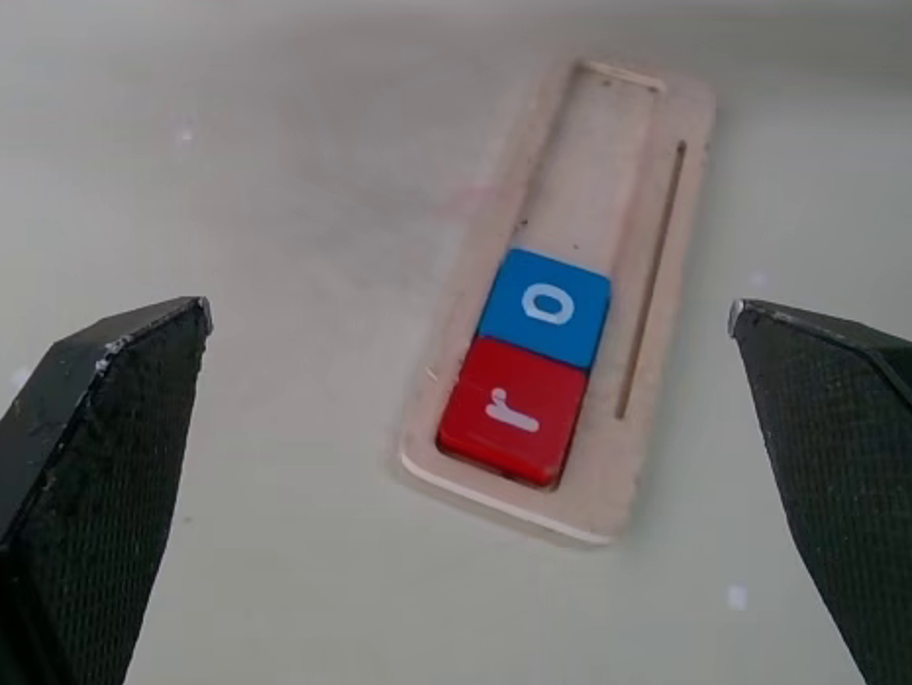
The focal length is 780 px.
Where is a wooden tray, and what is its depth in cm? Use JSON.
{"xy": [601, 175], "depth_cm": 25.0}
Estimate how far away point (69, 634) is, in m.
0.06
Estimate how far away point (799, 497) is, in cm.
8.8
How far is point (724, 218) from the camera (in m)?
0.24
